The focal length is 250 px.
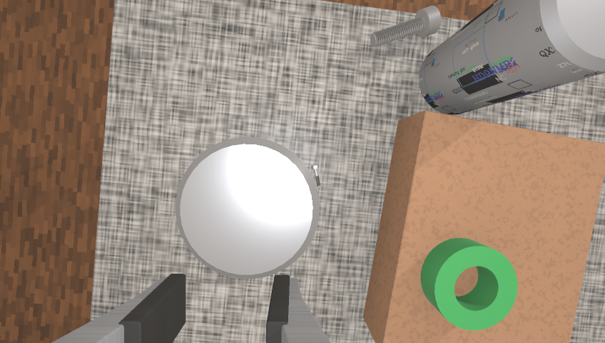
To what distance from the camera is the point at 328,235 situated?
240 mm

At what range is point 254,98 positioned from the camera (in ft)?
0.760

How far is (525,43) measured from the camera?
13.2cm

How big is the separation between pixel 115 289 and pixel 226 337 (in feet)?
0.369

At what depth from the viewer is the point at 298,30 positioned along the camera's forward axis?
231mm

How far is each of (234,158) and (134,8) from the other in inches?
8.15

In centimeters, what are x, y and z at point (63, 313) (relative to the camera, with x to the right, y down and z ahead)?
(-87.9, 52.0, 92.0)

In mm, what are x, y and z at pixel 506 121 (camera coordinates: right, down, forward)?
(199, -49, 244)

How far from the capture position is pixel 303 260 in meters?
0.240

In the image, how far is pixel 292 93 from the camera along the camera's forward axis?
0.765ft

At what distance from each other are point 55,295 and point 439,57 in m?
1.355

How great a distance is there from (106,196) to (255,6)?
0.220 metres

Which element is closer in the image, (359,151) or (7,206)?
(359,151)

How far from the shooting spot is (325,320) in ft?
0.797

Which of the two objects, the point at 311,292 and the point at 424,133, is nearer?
the point at 424,133

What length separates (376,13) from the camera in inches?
9.21

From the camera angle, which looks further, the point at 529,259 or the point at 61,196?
the point at 61,196
